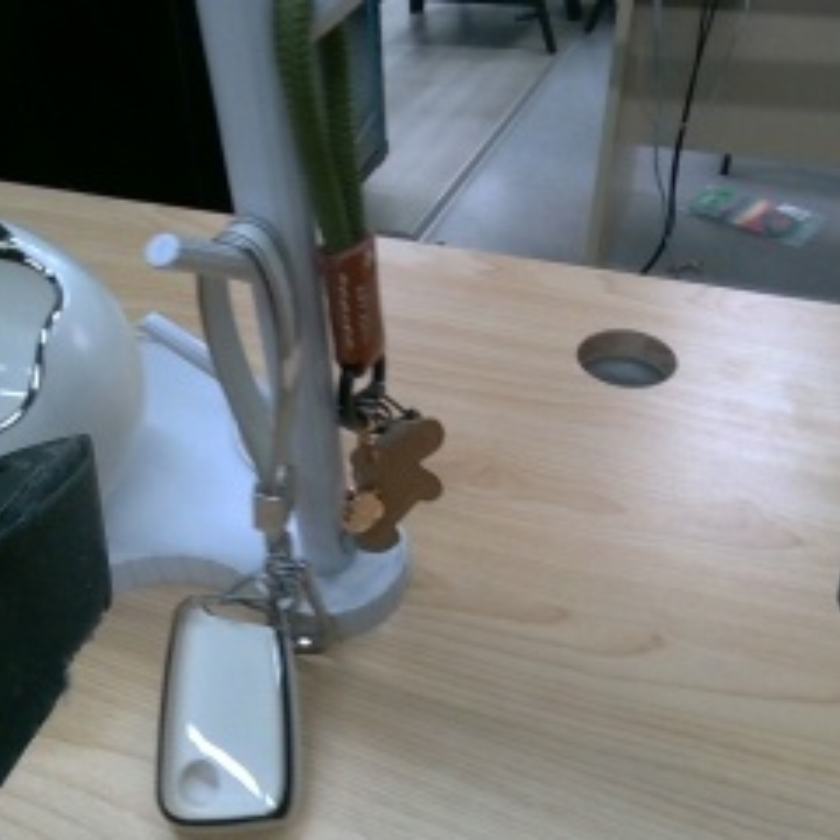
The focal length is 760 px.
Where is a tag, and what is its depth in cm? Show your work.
Location: (229, 712)
Edge pixels: (162, 712), (292, 712)
Apparent span = 292 - 162 = 130 px
True span ~ 4.1 cm
Depth = focal length * true span / apparent span = 760 * 4.1 / 130 = 24.0 cm
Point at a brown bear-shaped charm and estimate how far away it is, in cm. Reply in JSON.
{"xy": [397, 474], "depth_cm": 25.3}
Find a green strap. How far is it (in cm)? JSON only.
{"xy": [327, 120], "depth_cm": 17.5}
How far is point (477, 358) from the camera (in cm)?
39.1
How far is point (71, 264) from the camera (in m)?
0.268
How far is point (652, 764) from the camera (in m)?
0.231
